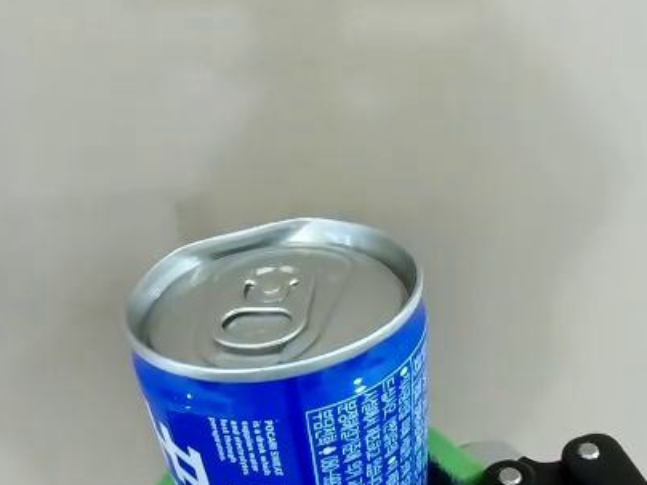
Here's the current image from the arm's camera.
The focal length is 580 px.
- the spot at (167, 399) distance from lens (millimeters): 89
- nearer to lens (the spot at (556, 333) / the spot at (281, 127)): spot at (281, 127)
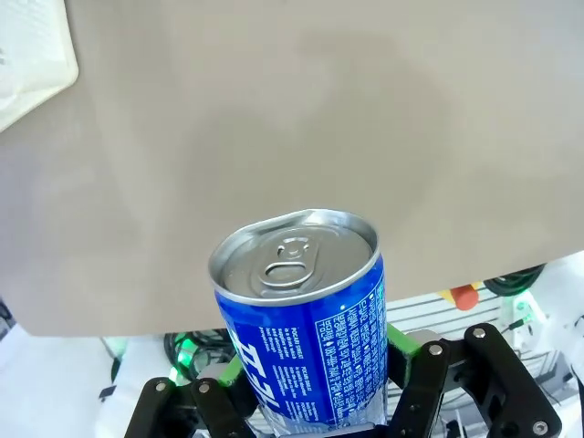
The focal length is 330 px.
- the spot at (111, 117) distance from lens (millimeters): 296
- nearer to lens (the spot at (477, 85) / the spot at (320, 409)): spot at (320, 409)
